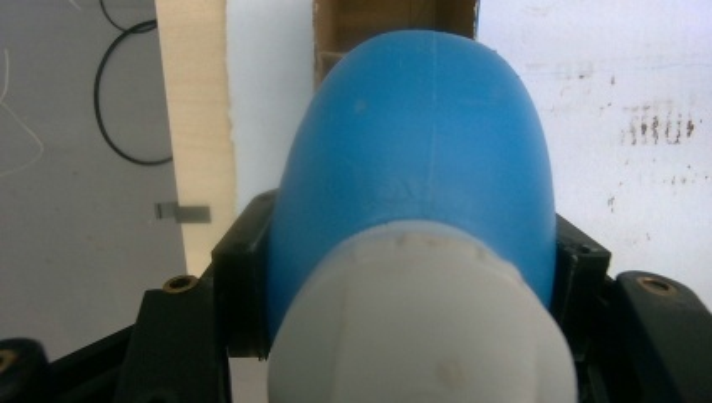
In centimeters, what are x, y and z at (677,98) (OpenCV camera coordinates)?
(32.5, -10.5, 36.6)

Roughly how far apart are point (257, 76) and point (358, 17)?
0.124 m

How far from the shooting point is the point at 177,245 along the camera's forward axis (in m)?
1.214

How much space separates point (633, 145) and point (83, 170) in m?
1.440

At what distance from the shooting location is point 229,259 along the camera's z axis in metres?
0.073

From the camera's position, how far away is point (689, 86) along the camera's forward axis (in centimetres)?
36.3

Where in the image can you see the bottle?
[420,168]

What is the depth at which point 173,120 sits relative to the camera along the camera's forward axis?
1.401ft

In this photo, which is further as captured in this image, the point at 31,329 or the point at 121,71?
the point at 31,329

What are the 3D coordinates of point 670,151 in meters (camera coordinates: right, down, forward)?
(0.327, -0.052, 0.376)

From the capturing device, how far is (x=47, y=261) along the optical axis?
1.258 m

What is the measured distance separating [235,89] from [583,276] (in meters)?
0.399

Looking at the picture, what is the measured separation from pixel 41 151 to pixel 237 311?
151.1cm

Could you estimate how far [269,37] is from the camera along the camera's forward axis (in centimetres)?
38.7

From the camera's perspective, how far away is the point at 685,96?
14.38 inches

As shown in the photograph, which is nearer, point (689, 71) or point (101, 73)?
point (689, 71)

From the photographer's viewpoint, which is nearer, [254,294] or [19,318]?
[254,294]

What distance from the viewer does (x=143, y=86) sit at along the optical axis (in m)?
1.122
